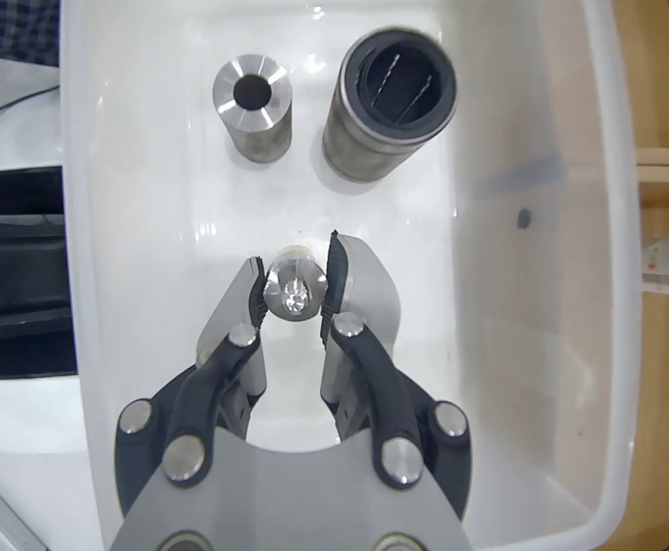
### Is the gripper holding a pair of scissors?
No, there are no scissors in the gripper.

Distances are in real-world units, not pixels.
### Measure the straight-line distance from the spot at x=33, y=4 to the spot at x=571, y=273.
61 cm.

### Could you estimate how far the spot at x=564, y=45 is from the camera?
11 cm.

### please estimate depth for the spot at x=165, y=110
17 cm.

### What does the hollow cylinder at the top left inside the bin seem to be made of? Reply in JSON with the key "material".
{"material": "metal"}

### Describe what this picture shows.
A two-fingered robot gripper reaches into a white plastic bin with its jaws around a small shiny round metal part, while two larger metal cylinders stand nearby.

